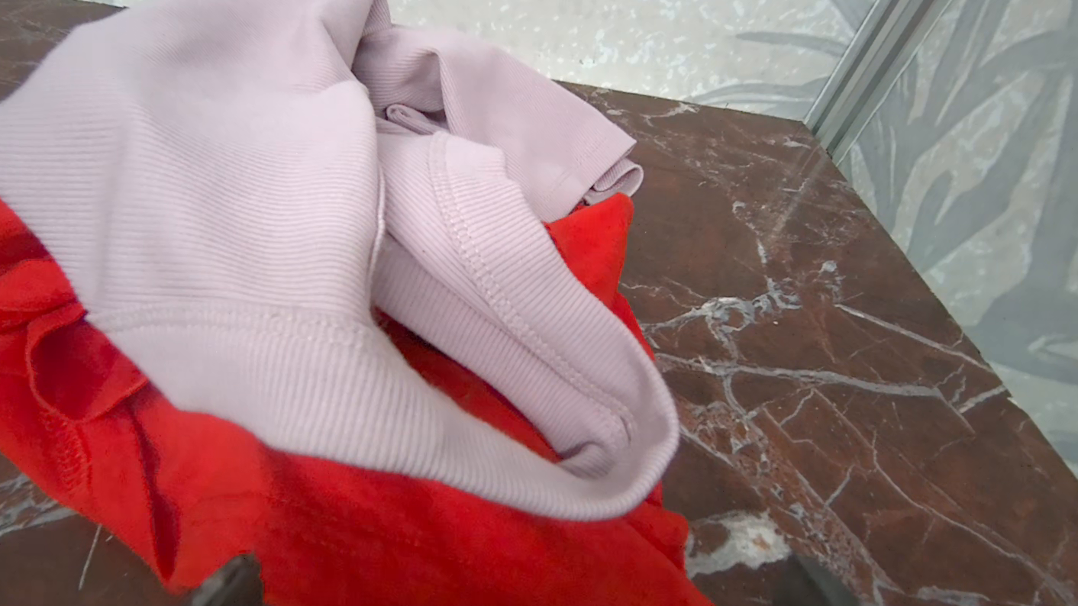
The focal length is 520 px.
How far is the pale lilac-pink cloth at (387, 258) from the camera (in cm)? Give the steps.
Actual span ≈ 19.8 cm
Edges: (62, 43), (674, 449)
Apparent span = √((674 − 62)² + (449 − 43)²) = 734 px
Distance from the camera = focal length × actual span ÷ apparent span = 520 × 19.8 ÷ 734 = 14.0 cm
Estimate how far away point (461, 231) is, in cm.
14.5
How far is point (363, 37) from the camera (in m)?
0.25
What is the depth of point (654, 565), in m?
0.15
